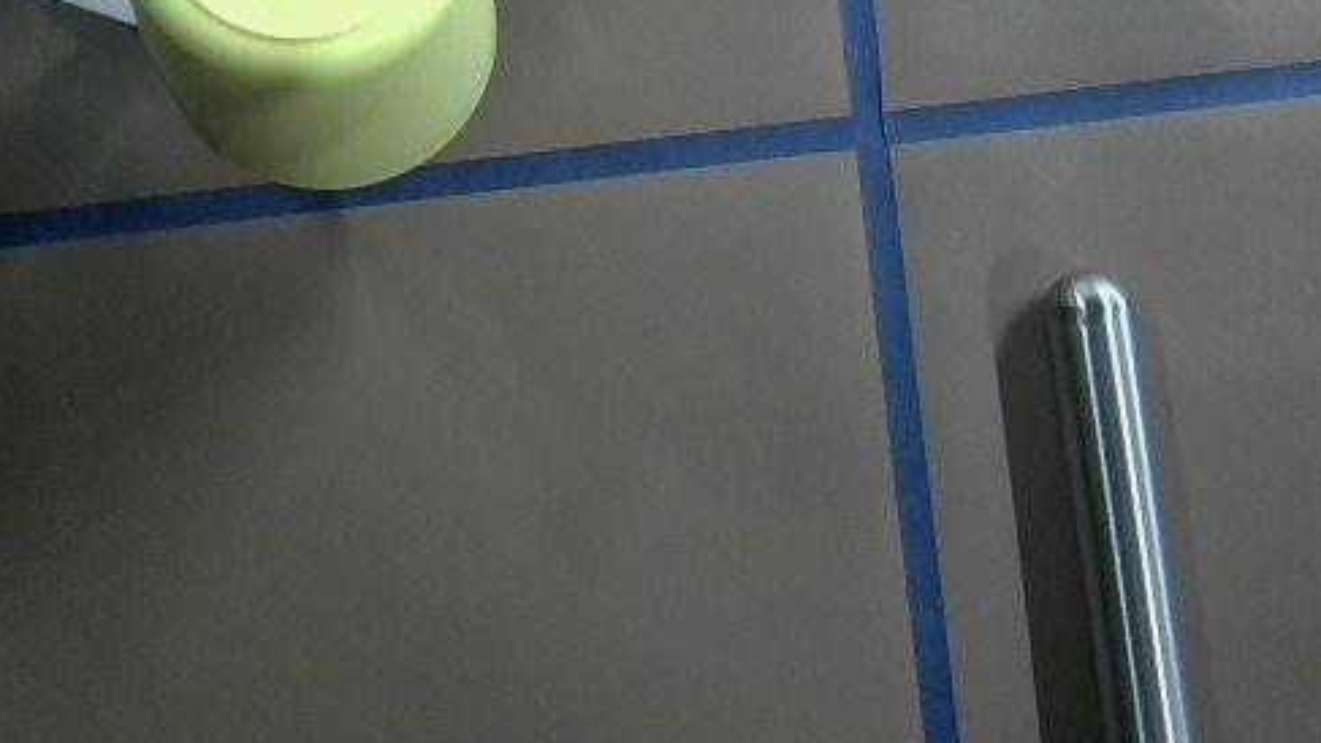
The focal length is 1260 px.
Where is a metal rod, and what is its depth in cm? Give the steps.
Position in the image: (1094, 313)
Edges: (1093, 572), (1166, 561)
Apparent span = sqrt((1166 - 1093)^2 + (572 - 561)^2) = 74 px
True span: about 2.0 cm
Depth = focal length * true span / apparent span = 1260 * 2.0 / 74 = 34.1 cm
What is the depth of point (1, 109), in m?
0.361
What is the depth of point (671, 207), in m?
0.360
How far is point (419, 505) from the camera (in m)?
0.359
